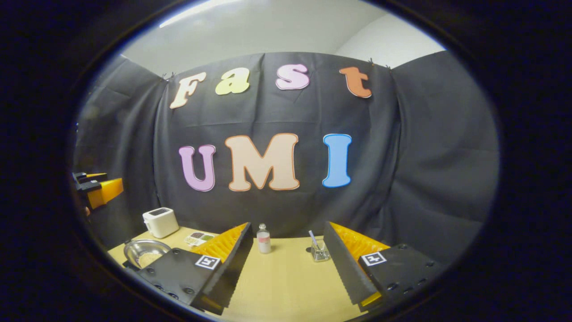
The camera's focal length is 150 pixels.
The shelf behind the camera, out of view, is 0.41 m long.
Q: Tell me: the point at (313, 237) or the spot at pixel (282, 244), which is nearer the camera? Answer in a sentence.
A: Of the point at (313, 237) and the spot at pixel (282, 244), the lower depth value goes to the point at (313, 237).
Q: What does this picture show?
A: It shows a gripper's fisheye view of a table with a few objects on it, in front of a dark curtain decorated with colorful letters.
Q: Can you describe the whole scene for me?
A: A wide, round fisheye view shows a light wooden table in front of a dark cloth backdrop with large colorful letters on it. Several small items sit on the table, including a bottle, a clear container and a white appliance. Two black and yellow gripper fingers reach in from the bottom.
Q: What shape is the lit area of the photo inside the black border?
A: It is roughly an oval.
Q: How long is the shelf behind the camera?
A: 0.41 m
